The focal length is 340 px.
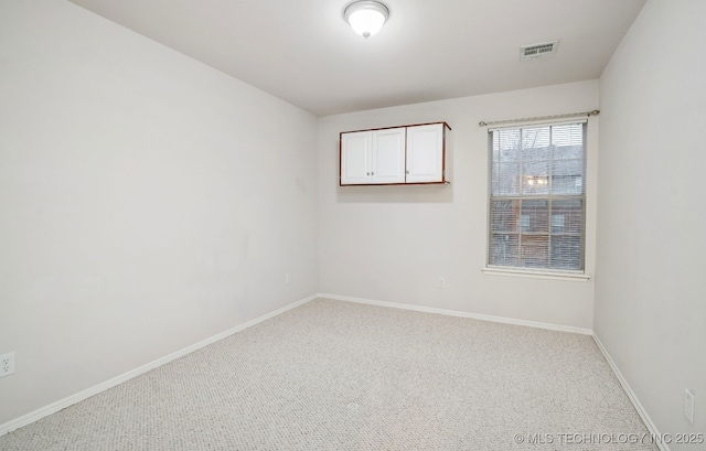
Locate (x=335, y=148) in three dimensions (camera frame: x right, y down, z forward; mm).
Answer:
(-233, -1051, 4645)

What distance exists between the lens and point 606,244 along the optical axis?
290cm

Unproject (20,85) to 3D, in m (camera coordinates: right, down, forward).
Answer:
(-1.88, -0.79, 1.93)

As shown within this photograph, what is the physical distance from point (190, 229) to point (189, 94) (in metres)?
1.16

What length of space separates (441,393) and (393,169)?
8.03 ft

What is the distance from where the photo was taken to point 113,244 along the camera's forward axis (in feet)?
7.82

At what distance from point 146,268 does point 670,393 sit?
10.8 ft

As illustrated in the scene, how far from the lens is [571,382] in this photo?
2418 mm

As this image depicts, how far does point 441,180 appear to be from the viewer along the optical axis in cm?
371

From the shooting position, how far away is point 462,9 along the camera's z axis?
2207 mm

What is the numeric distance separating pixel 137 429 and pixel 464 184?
3556mm

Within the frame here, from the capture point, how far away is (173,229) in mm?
2805

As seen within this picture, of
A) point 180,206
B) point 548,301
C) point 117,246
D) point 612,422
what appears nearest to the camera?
point 612,422

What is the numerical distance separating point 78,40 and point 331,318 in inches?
125

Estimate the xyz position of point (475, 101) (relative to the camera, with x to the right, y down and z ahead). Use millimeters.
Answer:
(1381, -1387, 3830)

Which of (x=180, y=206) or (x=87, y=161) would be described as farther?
(x=180, y=206)

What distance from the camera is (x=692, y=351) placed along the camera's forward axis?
1462 millimetres

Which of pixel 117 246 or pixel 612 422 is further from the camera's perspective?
pixel 117 246

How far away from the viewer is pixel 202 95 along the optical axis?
119 inches

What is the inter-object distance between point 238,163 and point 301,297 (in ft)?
6.38

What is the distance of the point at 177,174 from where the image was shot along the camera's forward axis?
2826mm

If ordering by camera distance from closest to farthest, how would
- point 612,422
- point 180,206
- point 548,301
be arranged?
1. point 612,422
2. point 180,206
3. point 548,301
